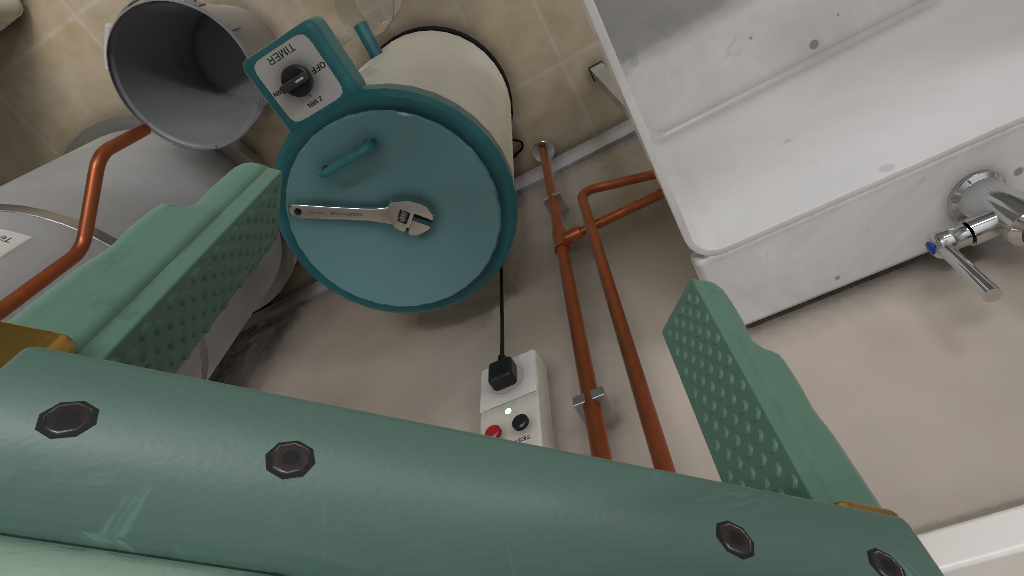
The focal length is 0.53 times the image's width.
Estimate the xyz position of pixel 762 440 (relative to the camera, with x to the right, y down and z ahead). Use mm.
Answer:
(50, 30, 110)

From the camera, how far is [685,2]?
754 mm

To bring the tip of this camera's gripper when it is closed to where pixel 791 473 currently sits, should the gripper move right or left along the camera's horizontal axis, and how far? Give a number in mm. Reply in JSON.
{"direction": "right", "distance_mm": 57}

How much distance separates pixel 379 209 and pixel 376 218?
0.015 metres

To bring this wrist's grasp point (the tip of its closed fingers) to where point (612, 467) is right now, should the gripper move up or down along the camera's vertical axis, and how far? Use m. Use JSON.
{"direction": "down", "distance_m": 0.030}

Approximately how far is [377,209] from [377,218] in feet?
0.046

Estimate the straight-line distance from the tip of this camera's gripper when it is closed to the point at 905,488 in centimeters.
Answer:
48.1

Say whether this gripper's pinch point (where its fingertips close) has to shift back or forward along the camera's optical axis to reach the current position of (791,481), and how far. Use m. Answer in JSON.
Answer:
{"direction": "back", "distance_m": 0.053}

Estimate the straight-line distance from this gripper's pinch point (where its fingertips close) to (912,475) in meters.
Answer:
0.487

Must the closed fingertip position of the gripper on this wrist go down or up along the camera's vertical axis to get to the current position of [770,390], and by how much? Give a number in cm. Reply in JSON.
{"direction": "down", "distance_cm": 3.0}

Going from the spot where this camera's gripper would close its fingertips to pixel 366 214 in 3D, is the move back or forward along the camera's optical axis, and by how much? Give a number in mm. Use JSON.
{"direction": "forward", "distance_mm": 658}

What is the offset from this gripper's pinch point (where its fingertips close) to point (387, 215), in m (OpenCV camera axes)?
(-0.174, -0.097, 0.655)

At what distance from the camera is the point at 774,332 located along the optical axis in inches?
25.63

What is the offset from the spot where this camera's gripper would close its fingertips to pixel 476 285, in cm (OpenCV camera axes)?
(-5.1, 0.4, 75.1)

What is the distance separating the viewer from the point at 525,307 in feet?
3.166

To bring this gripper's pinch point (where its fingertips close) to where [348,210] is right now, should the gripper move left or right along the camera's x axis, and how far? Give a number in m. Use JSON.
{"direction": "left", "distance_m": 0.231}

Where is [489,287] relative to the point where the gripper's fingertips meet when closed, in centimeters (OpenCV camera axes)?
(-3.8, 0.7, 93.5)

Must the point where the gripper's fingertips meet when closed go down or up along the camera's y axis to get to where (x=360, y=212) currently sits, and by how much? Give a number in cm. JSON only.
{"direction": "up", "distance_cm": 10.1}

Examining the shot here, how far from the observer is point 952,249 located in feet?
1.727

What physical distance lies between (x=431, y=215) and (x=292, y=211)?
202mm
